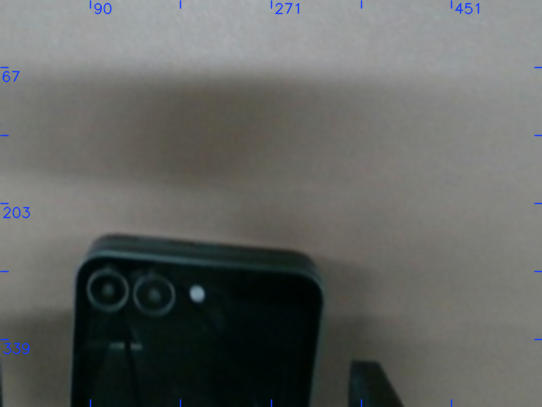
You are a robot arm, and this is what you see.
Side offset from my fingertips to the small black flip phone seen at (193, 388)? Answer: Right 0.4 centimetres.
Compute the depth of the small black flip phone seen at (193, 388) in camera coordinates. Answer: About 16.6 centimetres.
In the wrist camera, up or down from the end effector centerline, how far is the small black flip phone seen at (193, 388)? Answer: Down 0.5 centimetres.
